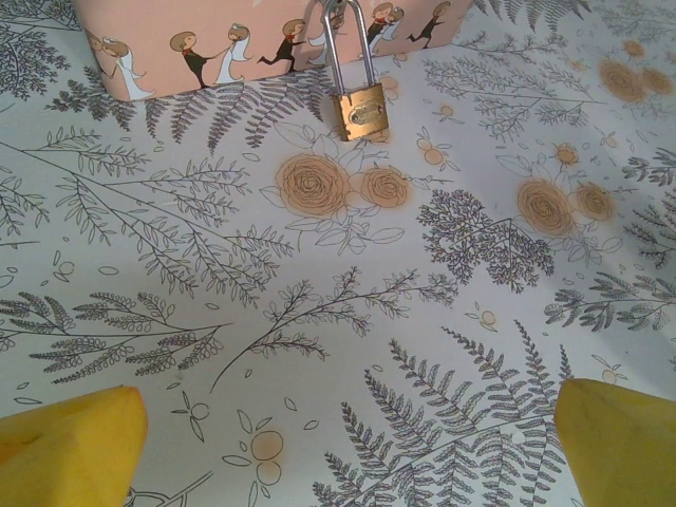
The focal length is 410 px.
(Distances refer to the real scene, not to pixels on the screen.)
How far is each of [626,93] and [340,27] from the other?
0.252 metres

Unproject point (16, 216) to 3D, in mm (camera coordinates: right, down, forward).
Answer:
(-144, -17, 180)

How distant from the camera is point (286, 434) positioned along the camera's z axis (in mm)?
170

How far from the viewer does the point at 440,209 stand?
0.237 meters

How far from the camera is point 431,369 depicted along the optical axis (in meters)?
0.196

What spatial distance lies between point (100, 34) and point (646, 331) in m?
0.322

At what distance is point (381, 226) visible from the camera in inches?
8.77

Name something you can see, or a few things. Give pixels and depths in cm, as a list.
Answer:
- pink tin [211,42]: 20.7 cm
- small brass padlock [359,108]: 22.8 cm

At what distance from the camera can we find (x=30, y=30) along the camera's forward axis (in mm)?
221

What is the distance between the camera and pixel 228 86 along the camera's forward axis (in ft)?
0.779

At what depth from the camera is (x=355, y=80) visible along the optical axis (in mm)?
264

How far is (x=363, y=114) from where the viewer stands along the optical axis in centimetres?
23.1

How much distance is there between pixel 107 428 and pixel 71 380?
9.9cm

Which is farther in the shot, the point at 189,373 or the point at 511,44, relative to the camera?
the point at 511,44

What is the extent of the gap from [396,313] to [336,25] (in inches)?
6.49

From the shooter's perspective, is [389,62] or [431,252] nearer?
[431,252]

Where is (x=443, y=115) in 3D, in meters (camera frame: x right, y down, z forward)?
(0.067, -0.091, 0.270)

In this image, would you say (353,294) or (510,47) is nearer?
(353,294)
